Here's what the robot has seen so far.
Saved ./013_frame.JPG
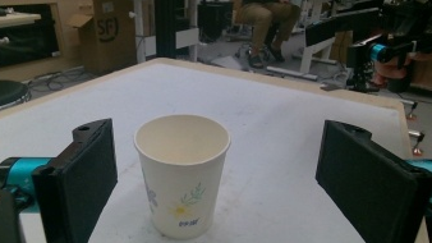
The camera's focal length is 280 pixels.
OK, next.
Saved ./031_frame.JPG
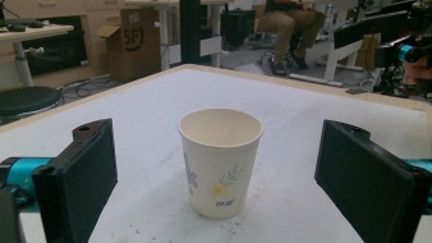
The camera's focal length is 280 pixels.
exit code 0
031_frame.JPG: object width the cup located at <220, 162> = 5.5 centimeters
